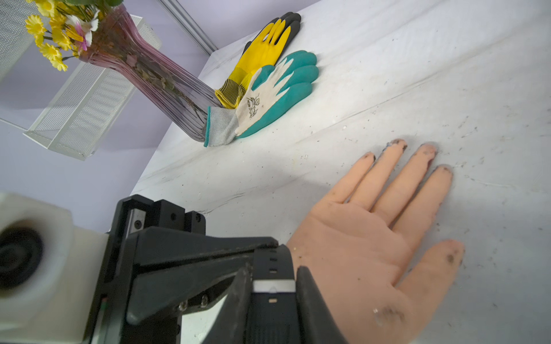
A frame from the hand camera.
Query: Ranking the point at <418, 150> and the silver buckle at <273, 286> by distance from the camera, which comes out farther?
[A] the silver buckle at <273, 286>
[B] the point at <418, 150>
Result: B
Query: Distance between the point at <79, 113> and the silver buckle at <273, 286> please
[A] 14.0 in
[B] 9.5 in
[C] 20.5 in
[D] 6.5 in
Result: C
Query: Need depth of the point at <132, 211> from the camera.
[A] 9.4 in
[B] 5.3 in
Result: B
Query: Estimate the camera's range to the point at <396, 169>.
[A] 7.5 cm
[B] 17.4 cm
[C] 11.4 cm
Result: B
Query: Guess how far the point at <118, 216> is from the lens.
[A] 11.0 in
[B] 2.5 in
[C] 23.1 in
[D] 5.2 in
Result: D
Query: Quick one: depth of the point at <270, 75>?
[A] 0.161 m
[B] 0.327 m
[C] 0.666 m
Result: B
